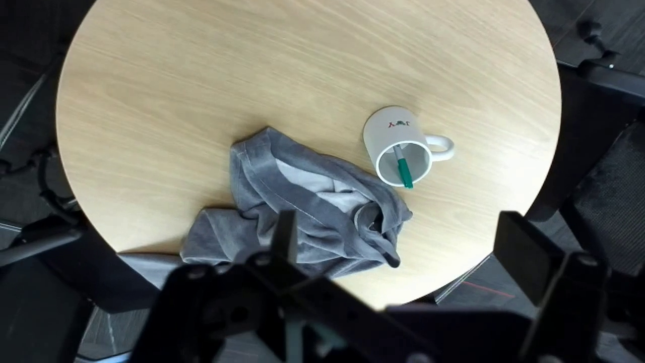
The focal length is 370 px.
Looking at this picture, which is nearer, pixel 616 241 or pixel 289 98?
pixel 289 98

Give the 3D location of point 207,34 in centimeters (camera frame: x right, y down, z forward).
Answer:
(-16.8, -21.2, 52.8)

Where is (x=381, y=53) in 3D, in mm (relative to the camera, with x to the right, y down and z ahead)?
(86, -198, 568)

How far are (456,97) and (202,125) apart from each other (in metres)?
0.43

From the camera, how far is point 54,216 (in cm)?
105.5

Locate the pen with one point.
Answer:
(404, 172)

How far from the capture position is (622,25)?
1285mm

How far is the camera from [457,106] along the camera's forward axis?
63.8cm

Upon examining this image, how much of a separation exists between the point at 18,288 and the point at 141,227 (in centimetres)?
68.0

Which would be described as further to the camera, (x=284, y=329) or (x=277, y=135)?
(x=277, y=135)

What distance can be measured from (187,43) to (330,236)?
1.373 ft

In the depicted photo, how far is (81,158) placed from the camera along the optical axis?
25.02 inches

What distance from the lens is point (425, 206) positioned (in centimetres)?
76.8

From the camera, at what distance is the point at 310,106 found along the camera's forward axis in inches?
24.09

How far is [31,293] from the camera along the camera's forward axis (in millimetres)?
1130

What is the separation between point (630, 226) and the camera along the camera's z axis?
96.6 cm

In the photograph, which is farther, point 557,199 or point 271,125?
point 557,199

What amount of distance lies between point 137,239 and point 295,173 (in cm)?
36.9
